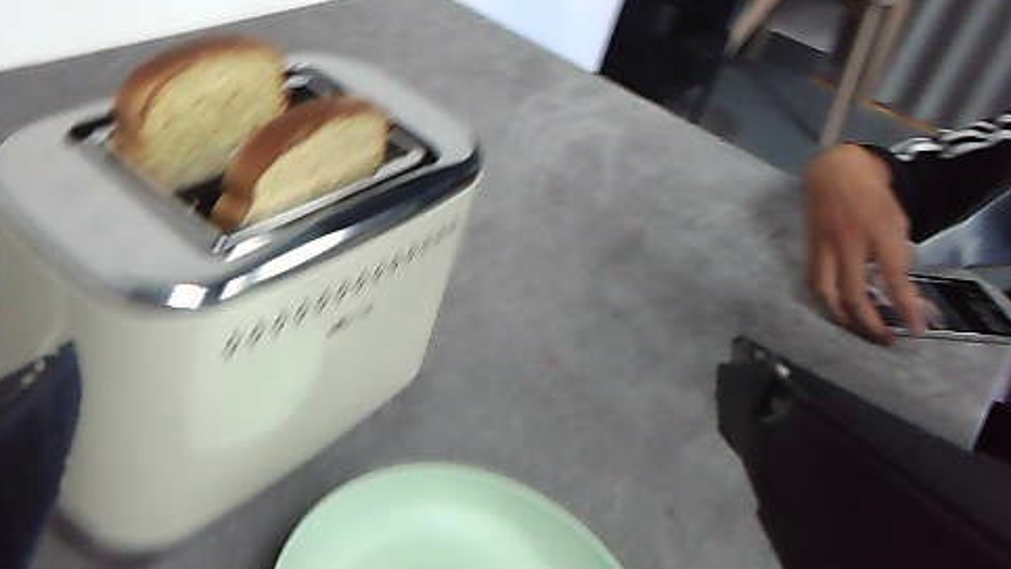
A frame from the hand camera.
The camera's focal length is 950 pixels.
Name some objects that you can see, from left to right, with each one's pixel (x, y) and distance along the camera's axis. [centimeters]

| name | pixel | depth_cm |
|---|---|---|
| bread slice | [181, 116] | 47.5 |
| bread slice | [317, 147] | 44.6 |

